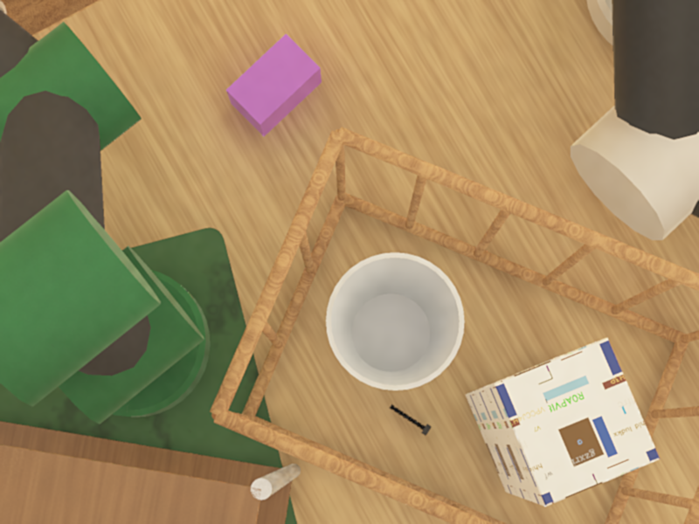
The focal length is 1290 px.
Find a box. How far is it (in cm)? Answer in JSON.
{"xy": [563, 425], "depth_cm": 70.0}
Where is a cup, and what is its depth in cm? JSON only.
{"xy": [395, 321], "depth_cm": 88.8}
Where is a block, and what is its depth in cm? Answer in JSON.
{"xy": [274, 85], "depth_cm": 88.0}
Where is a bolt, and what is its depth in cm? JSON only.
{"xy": [411, 419], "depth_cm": 87.8}
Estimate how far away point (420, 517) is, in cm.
87.7
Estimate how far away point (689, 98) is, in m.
0.757
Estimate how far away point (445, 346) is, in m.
0.825
